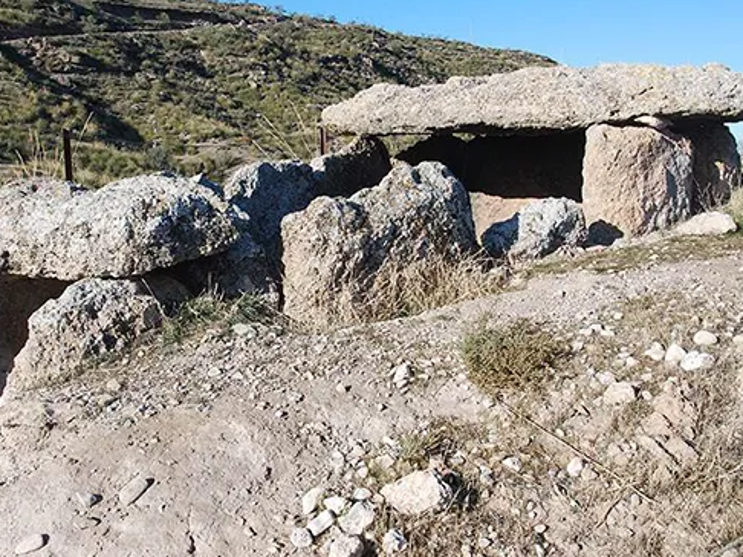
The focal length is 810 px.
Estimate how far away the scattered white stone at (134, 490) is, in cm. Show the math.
Endpoints: (120, 504), (149, 476)
Physical size ≈ 17.2 cm
Size in pixels = √((149 − 120)² + (504 − 476)²) = 40 px
Distance from the camera = focal length × physical size ÷ size in pixels = 810 × 17.2 ÷ 40 = 348.3 cm
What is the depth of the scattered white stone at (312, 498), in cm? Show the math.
Endpoints: (323, 487), (301, 513)
Physical size ≈ 14.0 cm
Size in pixels = √((323 − 301)² + (513 − 487)²) = 34 px
Distance from the camera = focal length × physical size ÷ size in pixels = 810 × 14.0 ÷ 34 = 333.5 cm
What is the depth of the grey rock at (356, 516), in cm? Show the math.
Endpoints: (343, 531), (371, 505)
Physical size ≈ 15.5 cm
Size in pixels = √((371 − 343)² + (531 − 505)²) = 38 px
Distance from the camera = focal length × physical size ÷ size in pixels = 810 × 15.5 ÷ 38 = 330.4 cm
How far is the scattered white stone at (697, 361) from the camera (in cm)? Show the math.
Endpoints: (679, 365), (714, 358)
Physical size ≈ 17.1 cm
Size in pixels = √((714 − 679)² + (365 − 358)²) = 36 px
Distance from the camera = focal length × physical size ÷ size in pixels = 810 × 17.1 ÷ 36 = 384.8 cm
